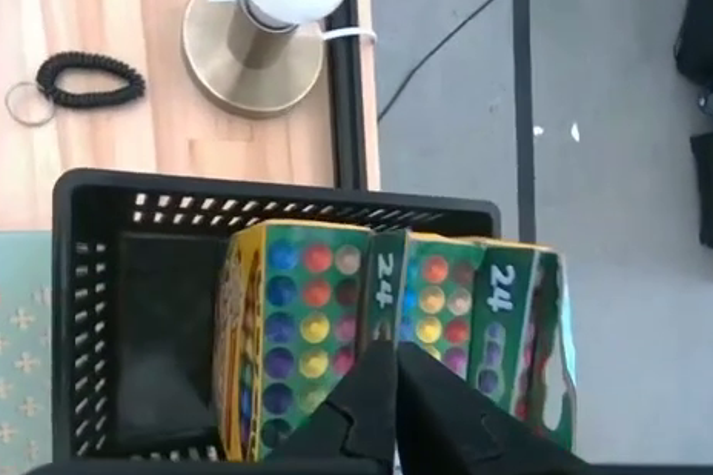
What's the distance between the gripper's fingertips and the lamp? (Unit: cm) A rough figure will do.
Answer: 26
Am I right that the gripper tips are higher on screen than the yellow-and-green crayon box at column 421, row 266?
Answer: no
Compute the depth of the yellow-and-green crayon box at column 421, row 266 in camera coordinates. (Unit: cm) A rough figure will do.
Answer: 13
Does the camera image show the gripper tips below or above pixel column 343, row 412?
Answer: above
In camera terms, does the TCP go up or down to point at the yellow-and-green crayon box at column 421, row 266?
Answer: up
